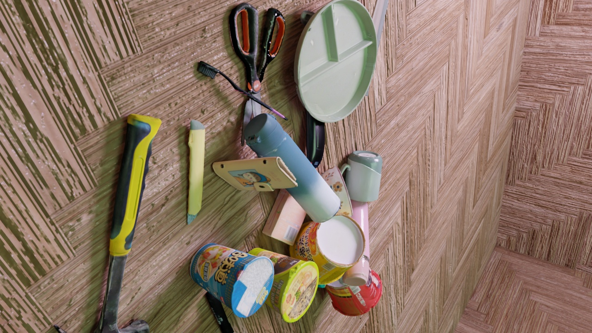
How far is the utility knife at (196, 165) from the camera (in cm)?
63.4
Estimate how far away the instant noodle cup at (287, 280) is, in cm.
77.5
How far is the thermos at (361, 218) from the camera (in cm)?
98.8
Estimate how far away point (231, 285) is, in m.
0.629
